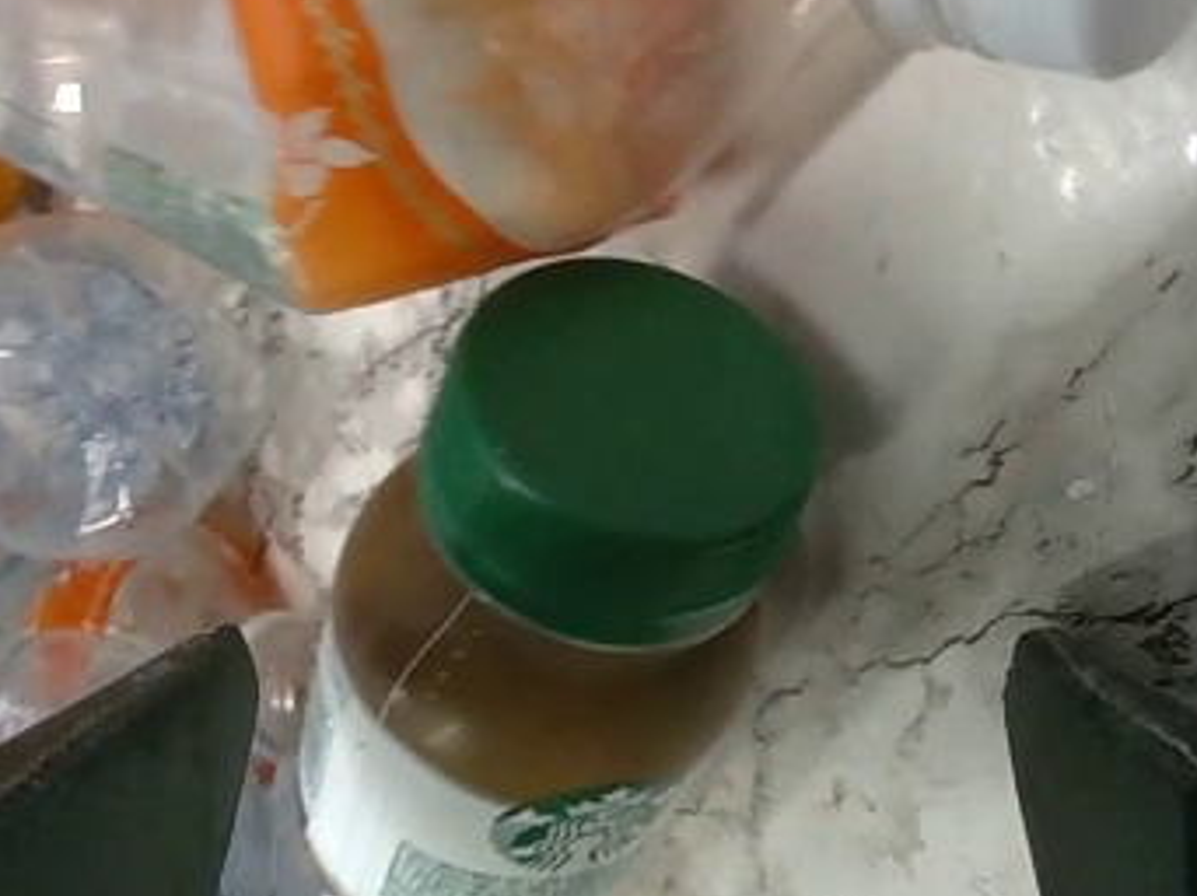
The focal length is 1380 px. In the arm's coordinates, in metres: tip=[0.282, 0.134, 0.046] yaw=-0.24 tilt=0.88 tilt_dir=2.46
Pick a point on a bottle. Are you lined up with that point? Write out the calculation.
Bottle: pixel (50, 404)
Going straight down, the gripper lands at: (625, 666)
Gap right in the image ≈ -0.136 m
Gap up in the image ≈ -0.013 m, after correcting for the viewing angle (in raw pixels, the point is above the landing spot)
Image right, in the arm's axes = (cos(yaw), sin(yaw)) = (cos(-0.24), sin(-0.24)) = (0.971, -0.238)
Image up, in the arm's axes = (-sin(yaw), cos(yaw)) = (0.238, 0.971)
Move = gap right · image right + gap up · image up = -0.136 · (0.971, -0.238) + (-0.013) · (0.238, 0.971) = (-0.135, 0.020) m
New position = tip + move = (0.282, 0.134) + (-0.135, 0.020) = (0.147, 0.154) m
Distance to move = √((-0.135)² + 0.020²) = 0.136 m
Lined up (within 0.02 m)? 0.136 ≥ 0.02, so no
